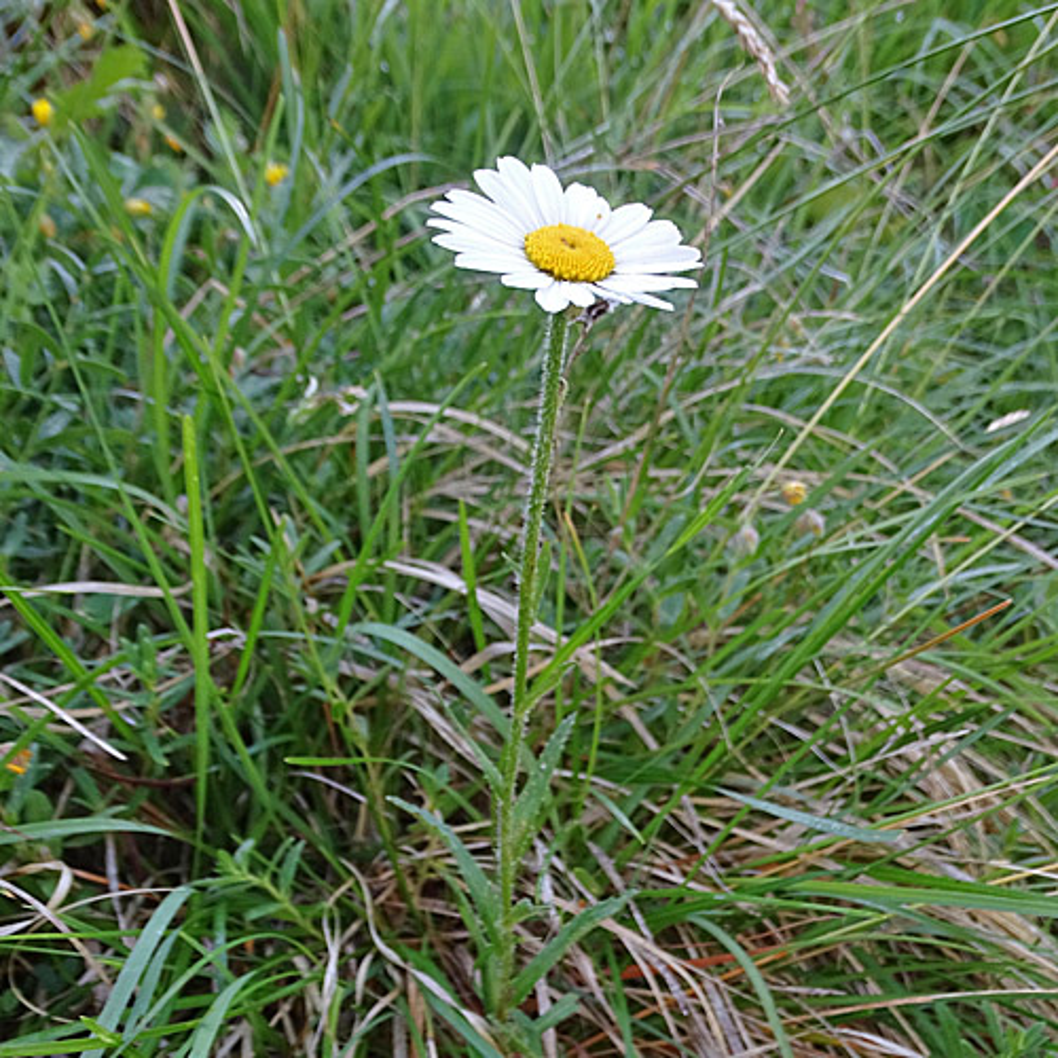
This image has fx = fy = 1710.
Query: Give the depth of the green stem at (521, 650) relative to the camera.
Result: That's 30.2 cm.
Query: Order the white petal at (646, 282) and the spot at pixel (881, 621) by distance to the camera: which is closest?
Result: That's the white petal at (646, 282).
Query: For this image, determine the depth of the yellow disc floret.
Result: Roughly 29.5 cm from the viewpoint.
Query: Depth-wise, which is further back, the spot at pixel (303, 817) or the serrated leaf at (566, 942)?
Result: The spot at pixel (303, 817) is more distant.
Query: Checking: how far is the white daisy from my camera right now?
Result: Looks like 29.9 cm.
